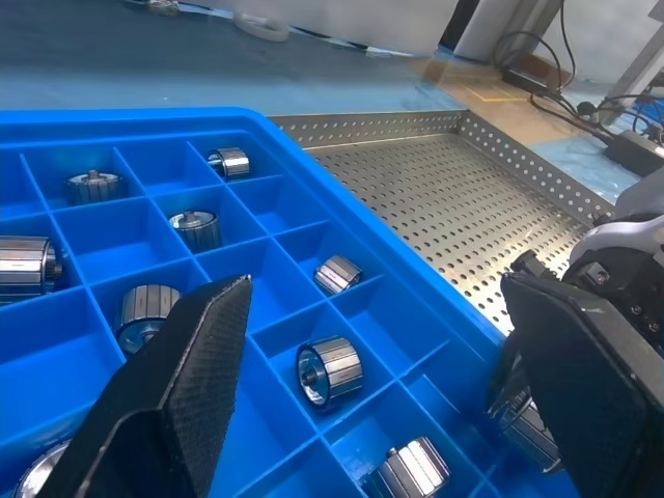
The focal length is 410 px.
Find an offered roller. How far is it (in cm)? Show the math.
Position in the image: (197, 227)
Edge pixels: (180, 235), (218, 225)
Apparent span = √((218 − 180)² + (235 − 225)²) = 39 px
Real span ≈ 2.3 cm
Depth = focal length × real span ÷ apparent span = 410 × 2.3 ÷ 39 = 24.2 cm
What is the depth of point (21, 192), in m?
0.229
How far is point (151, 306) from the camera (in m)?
0.185
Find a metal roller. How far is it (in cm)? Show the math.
Position in the image: (328, 367)
Edge pixels: (319, 340), (340, 402)
Apparent span = √((340 − 319)² + (402 − 340)²) = 65 px
Real span ≈ 3.1 cm
Depth = focal length × real span ÷ apparent span = 410 × 3.1 ÷ 65 = 19.6 cm
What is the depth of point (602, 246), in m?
0.221
